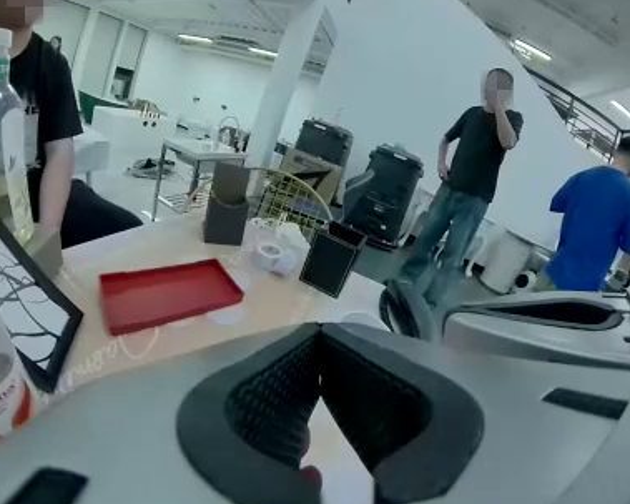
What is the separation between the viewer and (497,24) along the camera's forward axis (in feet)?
9.606

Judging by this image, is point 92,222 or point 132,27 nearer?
point 92,222

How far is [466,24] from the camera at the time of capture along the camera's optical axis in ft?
6.756

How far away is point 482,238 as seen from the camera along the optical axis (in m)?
2.785

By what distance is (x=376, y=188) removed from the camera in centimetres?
248.4

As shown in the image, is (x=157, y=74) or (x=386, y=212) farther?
(x=157, y=74)

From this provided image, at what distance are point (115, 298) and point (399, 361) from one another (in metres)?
0.368

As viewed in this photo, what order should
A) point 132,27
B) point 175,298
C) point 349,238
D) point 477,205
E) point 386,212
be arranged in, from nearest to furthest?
point 175,298
point 349,238
point 477,205
point 386,212
point 132,27

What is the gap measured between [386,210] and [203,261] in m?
2.375

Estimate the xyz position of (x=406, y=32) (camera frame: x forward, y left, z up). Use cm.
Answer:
(227.3, -117.3, 268.7)

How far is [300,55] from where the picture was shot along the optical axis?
6.931 feet

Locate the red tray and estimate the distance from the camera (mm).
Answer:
(170, 295), 343 mm

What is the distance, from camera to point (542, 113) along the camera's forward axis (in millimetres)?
2278

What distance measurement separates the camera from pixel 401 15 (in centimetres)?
220.1

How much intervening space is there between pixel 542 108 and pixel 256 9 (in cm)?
438.6

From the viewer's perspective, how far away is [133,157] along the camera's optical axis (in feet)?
10.019

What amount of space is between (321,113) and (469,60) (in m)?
2.052

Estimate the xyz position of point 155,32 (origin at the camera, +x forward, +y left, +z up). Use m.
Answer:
(3.672, 3.660, 4.719)
